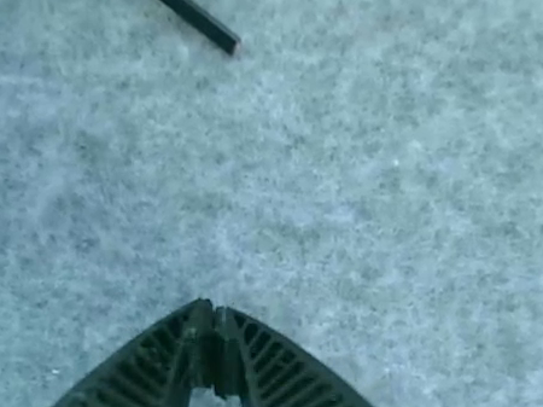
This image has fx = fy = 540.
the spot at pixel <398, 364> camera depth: 12.9 centimetres
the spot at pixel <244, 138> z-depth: 13.7 centimetres
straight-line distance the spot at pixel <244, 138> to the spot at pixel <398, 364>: 6.6 centimetres
